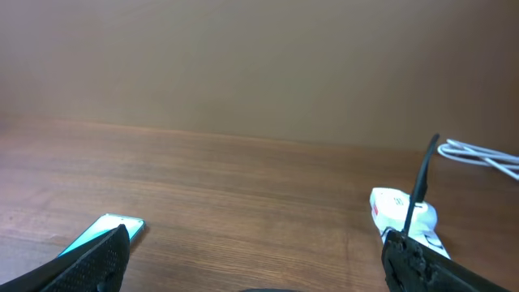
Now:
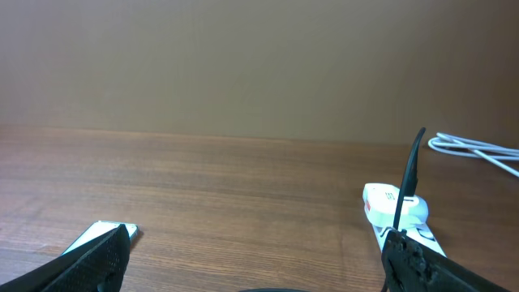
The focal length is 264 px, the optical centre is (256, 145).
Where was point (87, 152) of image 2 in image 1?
[96, 146]
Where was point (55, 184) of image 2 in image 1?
[65, 176]
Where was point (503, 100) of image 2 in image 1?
[517, 109]
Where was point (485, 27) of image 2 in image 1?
[502, 34]
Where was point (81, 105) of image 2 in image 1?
[92, 98]
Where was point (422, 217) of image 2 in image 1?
[430, 224]
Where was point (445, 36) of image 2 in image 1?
[460, 42]
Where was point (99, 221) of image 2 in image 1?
[106, 214]
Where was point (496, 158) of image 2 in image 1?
[507, 167]
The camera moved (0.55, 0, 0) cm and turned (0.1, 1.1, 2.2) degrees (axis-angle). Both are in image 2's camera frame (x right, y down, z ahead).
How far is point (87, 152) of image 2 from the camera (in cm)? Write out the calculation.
In image 1: (96, 146)
Lens distortion: small
With the camera's turn undone = (96, 146) rotated by (-0.1, -1.1, -2.2) degrees = (89, 153)
Shift in x = 89 − 87 = 2 px, too small to triangulate
Depth ≈ 57.6 cm
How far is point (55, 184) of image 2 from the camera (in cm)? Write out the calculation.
In image 1: (65, 176)
Lens distortion: small
With the camera's turn undone = (65, 176) rotated by (-0.1, -1.1, -2.2) degrees = (58, 184)
Shift in x = 58 − 55 = 3 px, too small to triangulate
Depth ≈ 46.3 cm
